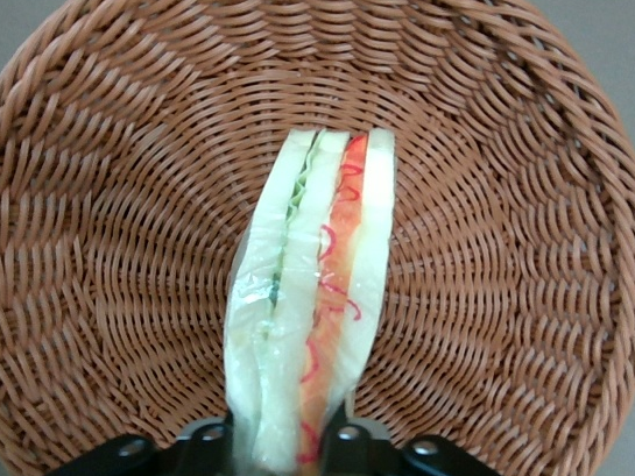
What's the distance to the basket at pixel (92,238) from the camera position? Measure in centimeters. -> 22.8
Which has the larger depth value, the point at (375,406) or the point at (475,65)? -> point at (375,406)
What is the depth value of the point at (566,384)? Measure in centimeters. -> 19.5
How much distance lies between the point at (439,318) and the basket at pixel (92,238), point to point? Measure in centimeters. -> 17.8
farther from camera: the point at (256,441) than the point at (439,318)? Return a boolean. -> false
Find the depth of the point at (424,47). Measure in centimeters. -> 19.1
